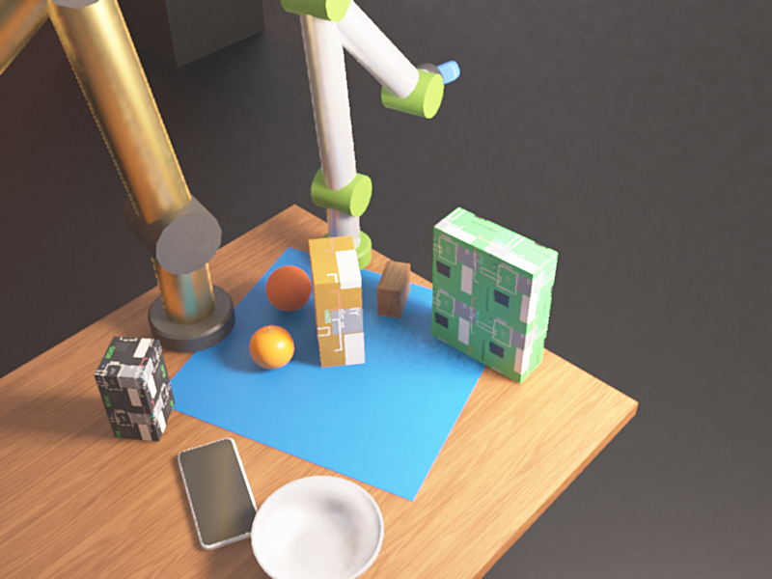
<question>Which is nearest the camera out of the bowl at column 317, row 530 and the ball at column 289, row 288? Answer in a sentence.</question>
<answer>Of the bowl at column 317, row 530 and the ball at column 289, row 288, the shallower in depth is the bowl.</answer>
<question>Which is nearest the camera out of the block at column 393, row 289 and the surface at column 235, row 476? Answer in a sentence.</question>
<answer>Of the block at column 393, row 289 and the surface at column 235, row 476, the shallower in depth is the surface at column 235, row 476.</answer>
<question>Which is nearest the camera out of the surface at column 690, row 65 and the box at column 135, row 388? Answer in a sentence.</question>
<answer>Of the surface at column 690, row 65 and the box at column 135, row 388, the shallower in depth is the box at column 135, row 388.</answer>
<question>Which is nearest the camera out of the surface at column 186, row 342 and the surface at column 693, row 569? Answer in a sentence.</question>
<answer>Of the surface at column 186, row 342 and the surface at column 693, row 569, the shallower in depth is the surface at column 186, row 342.</answer>
